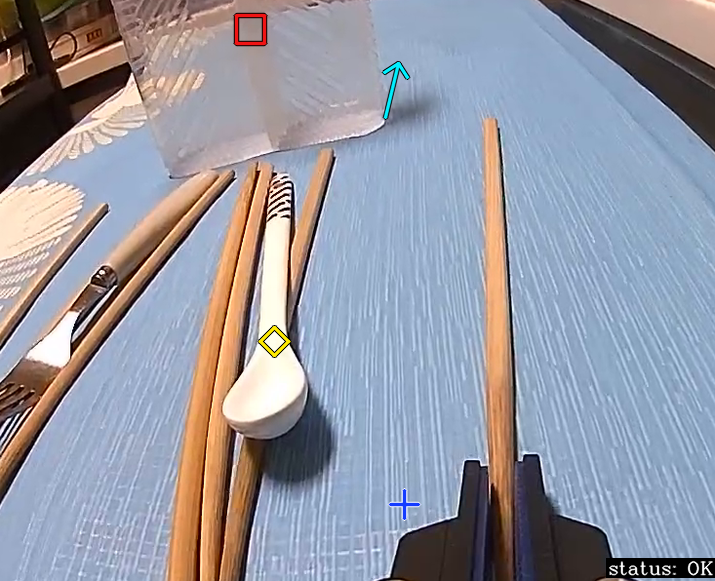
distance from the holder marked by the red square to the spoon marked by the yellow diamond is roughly 21 centimeters
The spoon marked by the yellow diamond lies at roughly 17 centimeters from the camera.
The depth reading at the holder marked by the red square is 31 centimeters.
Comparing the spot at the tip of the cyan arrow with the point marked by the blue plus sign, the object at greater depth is the spot at the tip of the cyan arrow.
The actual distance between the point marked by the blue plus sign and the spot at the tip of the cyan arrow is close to 38 centimeters.
